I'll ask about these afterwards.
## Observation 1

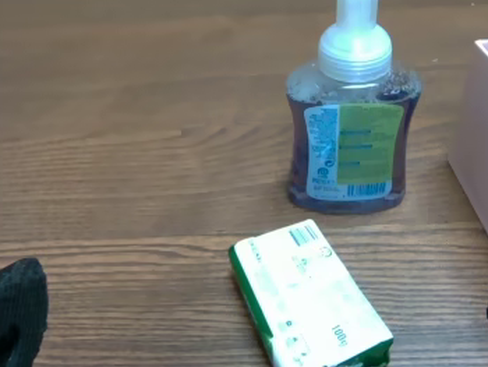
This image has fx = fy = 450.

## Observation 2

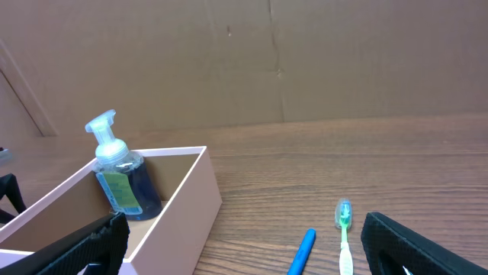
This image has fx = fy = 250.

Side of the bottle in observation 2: left.
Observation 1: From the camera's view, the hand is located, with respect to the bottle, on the left.
